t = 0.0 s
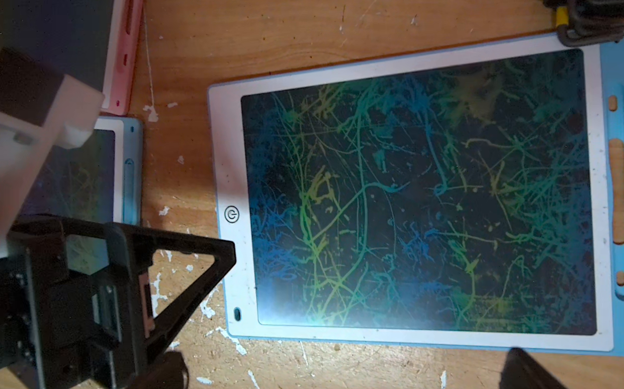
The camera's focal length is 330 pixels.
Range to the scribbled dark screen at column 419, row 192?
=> Roughly 22.3cm.
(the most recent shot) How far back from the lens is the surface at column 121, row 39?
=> It's about 29.9cm away.
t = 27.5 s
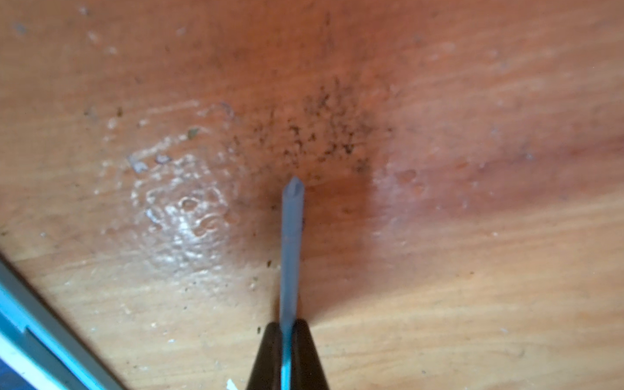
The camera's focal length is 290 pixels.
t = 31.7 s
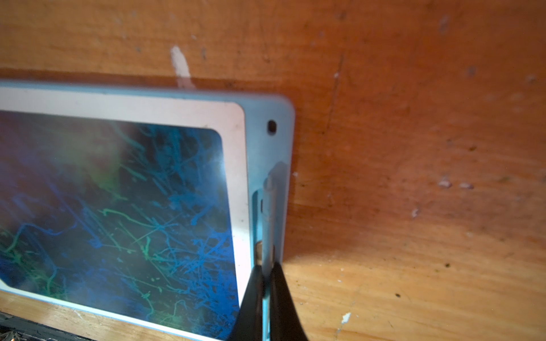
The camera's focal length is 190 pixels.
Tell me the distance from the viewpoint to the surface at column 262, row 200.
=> 7.9cm from the camera.
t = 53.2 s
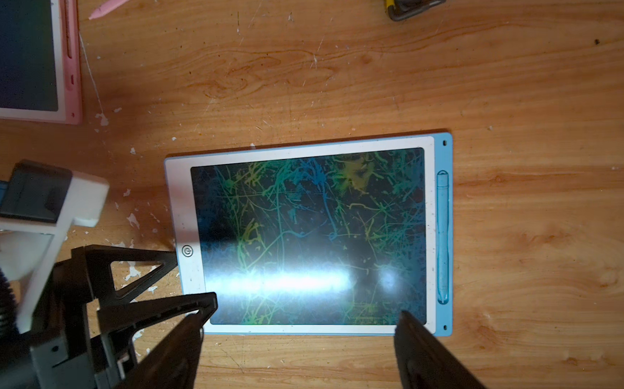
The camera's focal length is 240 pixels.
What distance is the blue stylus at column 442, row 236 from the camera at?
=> Estimated at 23.9cm.
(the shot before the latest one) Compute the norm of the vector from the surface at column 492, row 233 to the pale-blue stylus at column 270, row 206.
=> Estimated: 8.4cm.
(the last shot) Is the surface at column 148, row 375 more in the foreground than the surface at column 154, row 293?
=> Yes
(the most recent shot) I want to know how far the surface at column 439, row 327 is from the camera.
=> 25.3cm, roughly.
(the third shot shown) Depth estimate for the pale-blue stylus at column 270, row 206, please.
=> 7.6cm from the camera.
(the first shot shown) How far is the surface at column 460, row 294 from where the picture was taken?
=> It's roughly 22.0cm from the lens.
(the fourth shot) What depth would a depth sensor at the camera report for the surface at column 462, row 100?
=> About 22.1cm.
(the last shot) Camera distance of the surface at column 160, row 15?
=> Approximately 22.9cm.
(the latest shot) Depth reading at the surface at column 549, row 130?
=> The depth is 21.9cm.
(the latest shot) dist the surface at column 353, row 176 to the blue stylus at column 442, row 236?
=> They're about 10.0cm apart.
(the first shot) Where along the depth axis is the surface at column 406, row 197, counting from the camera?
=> It's roughly 22.7cm from the lens.
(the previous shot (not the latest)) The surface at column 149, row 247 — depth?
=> Its depth is about 10.6cm.
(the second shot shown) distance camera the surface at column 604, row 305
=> 10.3cm from the camera.
